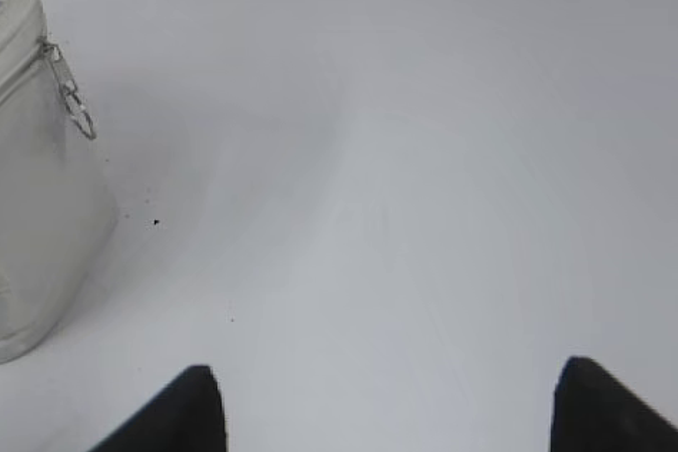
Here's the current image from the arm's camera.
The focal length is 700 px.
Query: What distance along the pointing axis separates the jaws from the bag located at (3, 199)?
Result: Something like 21.5 cm.
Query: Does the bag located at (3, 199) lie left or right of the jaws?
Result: Pretty sure it's left.
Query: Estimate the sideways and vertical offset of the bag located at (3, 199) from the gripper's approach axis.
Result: Shift 17.4 cm left and 3.0 cm down.
